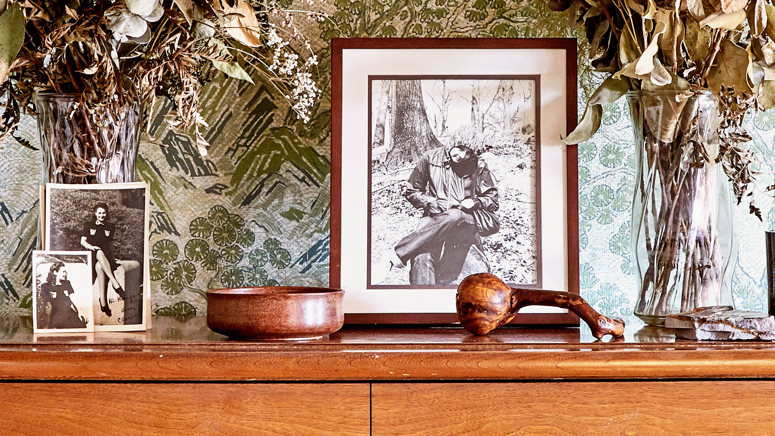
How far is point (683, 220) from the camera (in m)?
1.699
